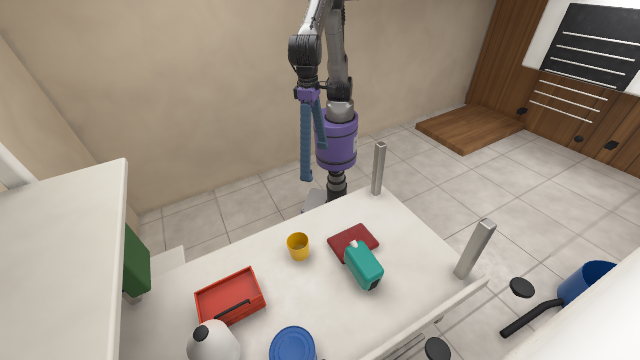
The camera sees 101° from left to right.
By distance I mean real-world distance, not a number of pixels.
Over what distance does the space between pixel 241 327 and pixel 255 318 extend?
0.181 feet

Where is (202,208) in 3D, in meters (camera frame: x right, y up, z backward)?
(-1.150, -0.279, -2.597)

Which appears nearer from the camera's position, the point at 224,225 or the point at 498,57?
the point at 224,225

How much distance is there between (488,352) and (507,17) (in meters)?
3.49

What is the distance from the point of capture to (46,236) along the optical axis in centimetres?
67.7

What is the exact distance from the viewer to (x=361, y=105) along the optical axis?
3110mm

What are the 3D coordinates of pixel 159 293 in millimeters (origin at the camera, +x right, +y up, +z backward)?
(-656, -464, -1085)

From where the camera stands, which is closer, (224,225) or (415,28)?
(224,225)

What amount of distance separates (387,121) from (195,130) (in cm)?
230.1

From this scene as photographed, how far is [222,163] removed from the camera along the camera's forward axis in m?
2.68

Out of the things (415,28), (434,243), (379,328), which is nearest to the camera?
(379,328)

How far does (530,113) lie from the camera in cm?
322.1

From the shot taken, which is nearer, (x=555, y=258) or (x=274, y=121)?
(x=555, y=258)

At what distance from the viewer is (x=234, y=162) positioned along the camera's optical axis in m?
2.73

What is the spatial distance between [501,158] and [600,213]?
928 mm

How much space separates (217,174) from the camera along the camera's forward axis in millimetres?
2720

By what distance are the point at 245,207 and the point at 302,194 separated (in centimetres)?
56.8

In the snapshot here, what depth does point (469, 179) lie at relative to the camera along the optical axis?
8.864ft

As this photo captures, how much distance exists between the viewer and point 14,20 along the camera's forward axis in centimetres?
153.0

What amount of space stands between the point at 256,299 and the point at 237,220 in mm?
1591

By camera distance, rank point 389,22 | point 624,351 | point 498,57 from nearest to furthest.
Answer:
point 624,351 → point 389,22 → point 498,57

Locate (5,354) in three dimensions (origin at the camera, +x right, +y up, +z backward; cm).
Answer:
(-56.0, -31.1, -47.3)

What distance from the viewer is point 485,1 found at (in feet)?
10.22
